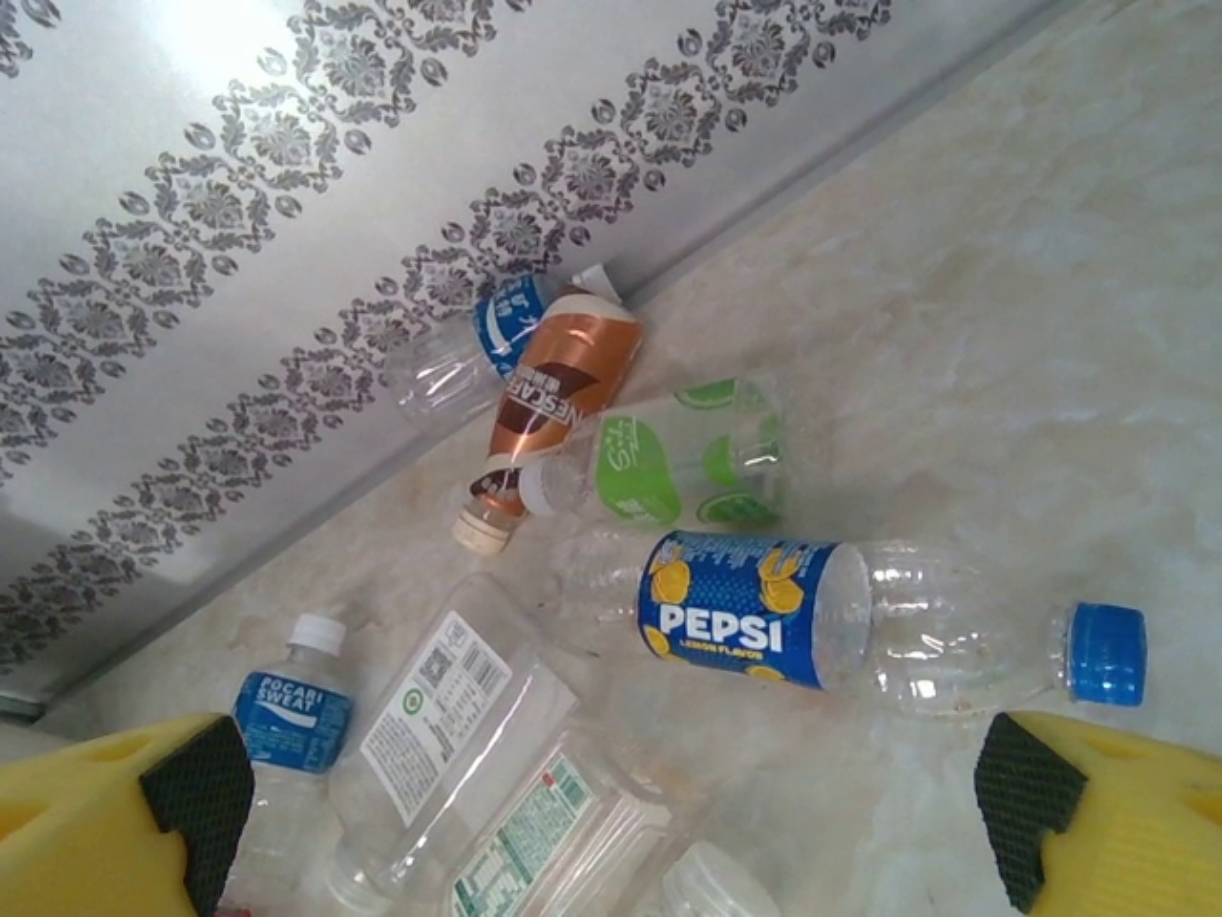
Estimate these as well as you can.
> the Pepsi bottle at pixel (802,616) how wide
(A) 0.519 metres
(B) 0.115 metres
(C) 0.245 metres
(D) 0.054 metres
D
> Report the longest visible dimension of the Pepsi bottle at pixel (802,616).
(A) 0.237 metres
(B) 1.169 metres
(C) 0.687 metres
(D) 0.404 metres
A
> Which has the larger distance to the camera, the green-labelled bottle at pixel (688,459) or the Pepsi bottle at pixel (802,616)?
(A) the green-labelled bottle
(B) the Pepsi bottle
A
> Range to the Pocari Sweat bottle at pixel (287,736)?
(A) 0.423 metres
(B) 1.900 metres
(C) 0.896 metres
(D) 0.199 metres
A
